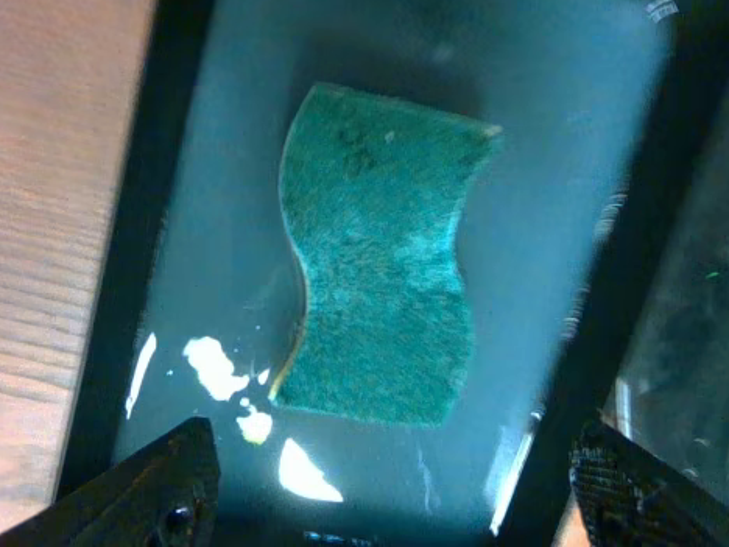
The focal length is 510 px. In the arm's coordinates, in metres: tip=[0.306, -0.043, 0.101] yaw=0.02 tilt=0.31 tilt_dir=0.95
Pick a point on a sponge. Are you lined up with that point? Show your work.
Sponge: pixel (380, 251)
Going straight down, the gripper lands at: (345, 308)
Offset right in the picture ≈ 0.012 m
Offset up in the picture ≈ 0.021 m
Picture right, in the arm's axes = (cos(yaw), sin(yaw)) = (cos(0.02), sin(0.02)) = (1.000, 0.020)
Picture up, in the arm's axes = (-sin(yaw), cos(yaw)) = (-0.020, 1.000)
Move = offset right × picture right + offset up × picture up = 0.012 × (1.000, 0.020) + 0.021 × (-0.020, 1.000) = (0.012, 0.021) m
Target = tip + move = (0.306, -0.043) + (0.012, 0.021) = (0.318, -0.022) m
Length of the move = √(0.012² + 0.021²) = 0.024 m
Lined up (within 0.02 m)? 0.024 ≥ 0.02, so no
